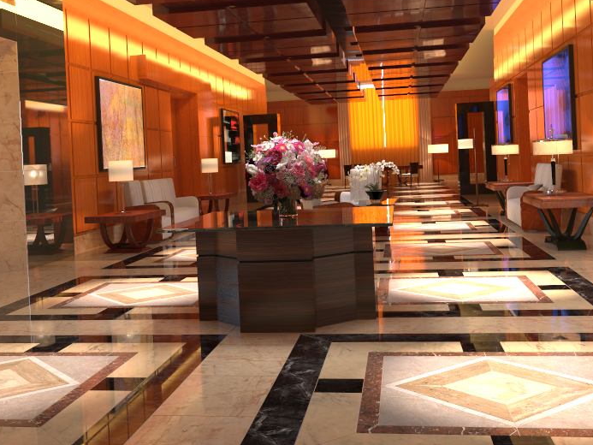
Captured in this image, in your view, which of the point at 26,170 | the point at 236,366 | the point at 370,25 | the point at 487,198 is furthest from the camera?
the point at 487,198

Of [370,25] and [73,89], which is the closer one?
[73,89]

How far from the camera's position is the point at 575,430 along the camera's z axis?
10.8ft

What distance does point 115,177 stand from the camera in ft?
33.6

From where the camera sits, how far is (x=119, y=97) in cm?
1213

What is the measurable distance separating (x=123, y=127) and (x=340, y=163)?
21.0 metres

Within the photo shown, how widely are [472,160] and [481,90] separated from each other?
2945 millimetres

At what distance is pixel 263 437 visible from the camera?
3.31m

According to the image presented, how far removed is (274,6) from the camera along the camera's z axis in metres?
10.2

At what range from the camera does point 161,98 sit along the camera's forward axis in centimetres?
1450

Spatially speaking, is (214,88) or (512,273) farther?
(214,88)

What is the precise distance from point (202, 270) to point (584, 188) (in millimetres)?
6474

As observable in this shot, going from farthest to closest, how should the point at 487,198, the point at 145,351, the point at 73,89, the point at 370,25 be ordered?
the point at 487,198
the point at 370,25
the point at 73,89
the point at 145,351

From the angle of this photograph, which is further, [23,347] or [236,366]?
[23,347]

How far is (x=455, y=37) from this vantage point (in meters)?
13.8

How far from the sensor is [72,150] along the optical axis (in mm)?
10483

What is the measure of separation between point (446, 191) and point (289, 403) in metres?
20.0

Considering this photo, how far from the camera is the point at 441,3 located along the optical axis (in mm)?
10630

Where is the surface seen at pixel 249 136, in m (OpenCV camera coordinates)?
(-1.34, -2.45, 21.43)

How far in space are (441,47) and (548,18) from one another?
3.66 meters

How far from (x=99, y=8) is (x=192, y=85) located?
478 centimetres

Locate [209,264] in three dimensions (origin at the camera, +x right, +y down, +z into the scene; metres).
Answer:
(-0.66, 0.31, 5.70)

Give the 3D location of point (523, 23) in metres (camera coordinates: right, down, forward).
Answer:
(4.32, -3.79, 14.42)
